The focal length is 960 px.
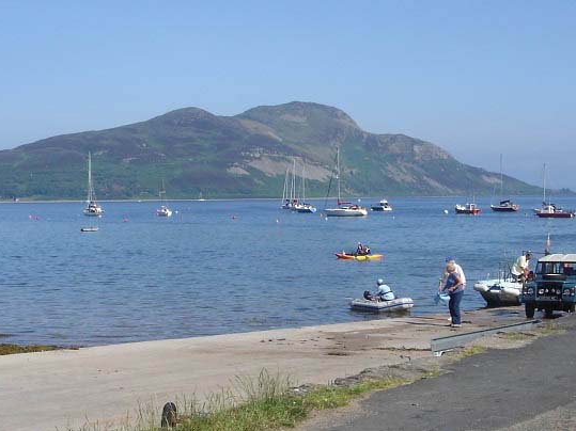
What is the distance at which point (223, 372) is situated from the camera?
1983 cm

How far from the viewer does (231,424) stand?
12020mm

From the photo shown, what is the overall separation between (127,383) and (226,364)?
3365 millimetres

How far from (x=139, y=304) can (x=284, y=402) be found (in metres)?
29.6

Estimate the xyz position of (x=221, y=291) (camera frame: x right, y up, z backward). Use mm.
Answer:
(-3348, -3859, -48510)

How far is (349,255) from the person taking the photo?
70083 millimetres

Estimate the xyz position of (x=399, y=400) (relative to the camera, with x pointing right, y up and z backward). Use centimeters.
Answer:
(159, -266, -1398)

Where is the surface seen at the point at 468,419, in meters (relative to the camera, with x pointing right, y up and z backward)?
(2.34, -2.66, -12.72)

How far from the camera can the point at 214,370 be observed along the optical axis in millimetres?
20206

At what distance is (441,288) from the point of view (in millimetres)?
27313

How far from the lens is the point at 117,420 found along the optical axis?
45.8 ft

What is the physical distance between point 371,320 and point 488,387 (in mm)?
17969

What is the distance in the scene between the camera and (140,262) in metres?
70.4

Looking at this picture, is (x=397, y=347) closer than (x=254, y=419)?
No

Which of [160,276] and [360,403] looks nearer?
[360,403]

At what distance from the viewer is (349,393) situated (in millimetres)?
14396

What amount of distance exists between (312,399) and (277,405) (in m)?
0.73

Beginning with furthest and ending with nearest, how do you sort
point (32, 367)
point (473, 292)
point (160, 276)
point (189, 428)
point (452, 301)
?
1. point (160, 276)
2. point (473, 292)
3. point (452, 301)
4. point (32, 367)
5. point (189, 428)

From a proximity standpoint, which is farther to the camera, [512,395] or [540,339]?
[540,339]

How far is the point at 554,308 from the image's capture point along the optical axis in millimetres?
29015

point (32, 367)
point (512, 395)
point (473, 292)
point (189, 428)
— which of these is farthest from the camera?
point (473, 292)

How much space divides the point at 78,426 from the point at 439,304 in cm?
2960

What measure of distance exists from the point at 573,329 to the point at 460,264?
148ft
